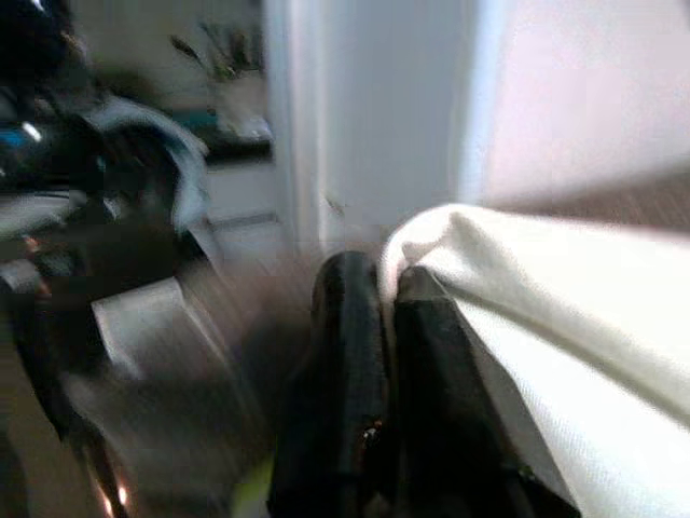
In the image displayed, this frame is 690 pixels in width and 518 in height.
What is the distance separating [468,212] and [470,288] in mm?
22

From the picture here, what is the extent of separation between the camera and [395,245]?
0.090 meters

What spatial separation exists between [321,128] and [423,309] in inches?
9.44

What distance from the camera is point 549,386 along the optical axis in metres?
0.078

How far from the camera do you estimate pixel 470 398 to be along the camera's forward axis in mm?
59

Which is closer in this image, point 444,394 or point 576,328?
point 444,394

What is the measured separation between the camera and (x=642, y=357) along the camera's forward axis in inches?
3.11

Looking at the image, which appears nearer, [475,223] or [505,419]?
[505,419]

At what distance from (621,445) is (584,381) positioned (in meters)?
0.011

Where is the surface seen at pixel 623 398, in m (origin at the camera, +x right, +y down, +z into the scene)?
(0.050, 0.026, 0.078)

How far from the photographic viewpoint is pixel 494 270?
9.0 centimetres

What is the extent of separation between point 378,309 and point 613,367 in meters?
0.046

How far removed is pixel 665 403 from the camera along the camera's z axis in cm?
7.6

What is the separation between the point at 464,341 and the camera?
2.62 inches

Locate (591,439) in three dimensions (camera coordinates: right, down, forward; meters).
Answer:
(0.041, 0.031, 0.073)

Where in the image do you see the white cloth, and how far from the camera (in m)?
(561, 324), 0.084 m

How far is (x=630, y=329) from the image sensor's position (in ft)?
0.268
